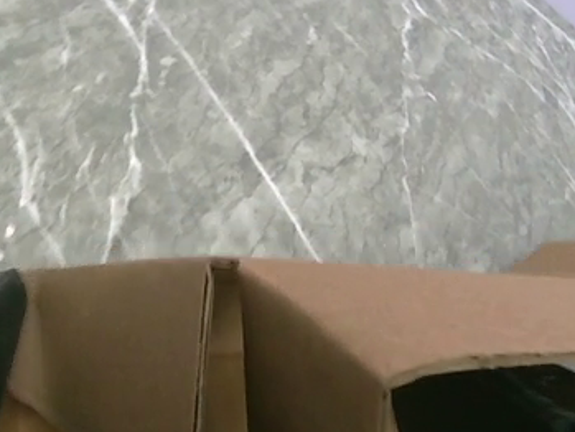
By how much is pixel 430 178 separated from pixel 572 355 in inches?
10.70

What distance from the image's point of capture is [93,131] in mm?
252

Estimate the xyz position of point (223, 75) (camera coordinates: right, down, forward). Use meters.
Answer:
(-0.032, -0.068, 0.312)

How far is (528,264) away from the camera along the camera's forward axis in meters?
0.34

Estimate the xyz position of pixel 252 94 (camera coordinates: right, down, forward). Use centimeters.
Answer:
(-1.7, -5.9, 31.5)

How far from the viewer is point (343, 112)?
34.5 cm

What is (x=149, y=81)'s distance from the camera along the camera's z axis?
283 millimetres

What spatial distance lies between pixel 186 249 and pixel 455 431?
15.8cm

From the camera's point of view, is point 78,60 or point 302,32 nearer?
point 78,60

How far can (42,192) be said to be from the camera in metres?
0.23

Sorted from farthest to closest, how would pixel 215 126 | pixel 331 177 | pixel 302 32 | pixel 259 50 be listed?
1. pixel 302 32
2. pixel 259 50
3. pixel 331 177
4. pixel 215 126

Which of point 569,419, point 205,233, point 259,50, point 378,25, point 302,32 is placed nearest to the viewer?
point 569,419

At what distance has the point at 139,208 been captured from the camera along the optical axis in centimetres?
24.4

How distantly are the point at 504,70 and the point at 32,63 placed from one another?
0.34m

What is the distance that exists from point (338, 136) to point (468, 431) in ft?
0.80

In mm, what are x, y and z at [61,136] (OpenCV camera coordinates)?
(-88, -31, 243)

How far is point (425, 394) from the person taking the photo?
4.40 inches

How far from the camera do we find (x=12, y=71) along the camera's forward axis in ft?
0.81

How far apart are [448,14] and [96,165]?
0.32 metres

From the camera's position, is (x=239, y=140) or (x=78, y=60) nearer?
(x=78, y=60)

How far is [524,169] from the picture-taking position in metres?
0.41

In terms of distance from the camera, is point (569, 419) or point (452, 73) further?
point (452, 73)
